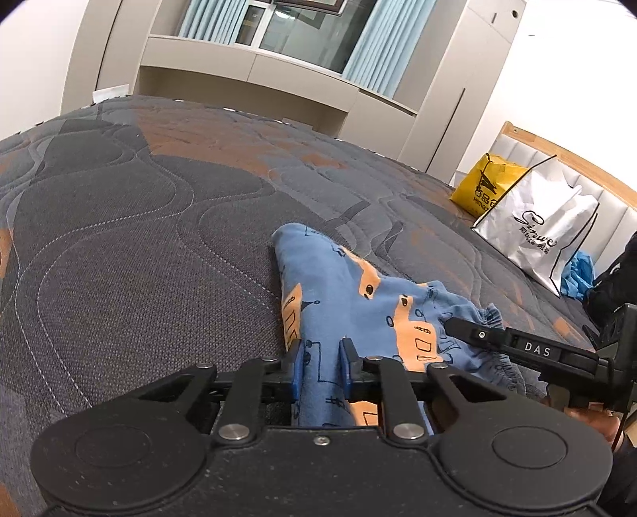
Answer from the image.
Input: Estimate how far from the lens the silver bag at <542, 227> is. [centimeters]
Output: Roughly 64 centimeters.
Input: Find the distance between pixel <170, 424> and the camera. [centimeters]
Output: It's about 6 centimeters away.
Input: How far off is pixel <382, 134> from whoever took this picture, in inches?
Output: Looks like 73 inches.
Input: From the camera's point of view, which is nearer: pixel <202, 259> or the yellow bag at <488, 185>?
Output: Pixel <202, 259>.
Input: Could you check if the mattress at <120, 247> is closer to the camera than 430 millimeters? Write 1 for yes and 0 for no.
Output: 1
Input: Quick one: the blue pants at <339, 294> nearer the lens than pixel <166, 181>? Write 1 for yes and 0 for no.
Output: 1
